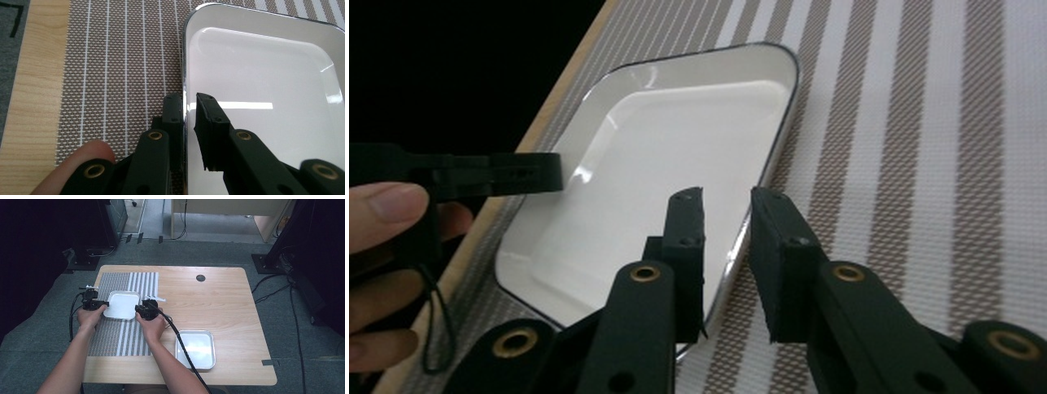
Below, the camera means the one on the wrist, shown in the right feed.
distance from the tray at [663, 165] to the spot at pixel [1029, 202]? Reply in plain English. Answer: I get 146 mm.
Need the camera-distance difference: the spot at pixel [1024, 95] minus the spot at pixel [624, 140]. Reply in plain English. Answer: Around -106 mm, I think.
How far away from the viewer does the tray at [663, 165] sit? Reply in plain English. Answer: Looks like 191 mm.
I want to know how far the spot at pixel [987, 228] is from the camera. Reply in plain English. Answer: The camera is 103 mm from the spot at pixel [987, 228].
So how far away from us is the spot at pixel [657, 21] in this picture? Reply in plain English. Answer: Roughly 275 mm from the viewpoint.
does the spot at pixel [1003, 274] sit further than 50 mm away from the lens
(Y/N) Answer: Y
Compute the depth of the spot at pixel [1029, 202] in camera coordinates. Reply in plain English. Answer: Approximately 101 mm.
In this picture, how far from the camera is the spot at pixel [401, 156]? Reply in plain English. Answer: Estimated at 137 mm.
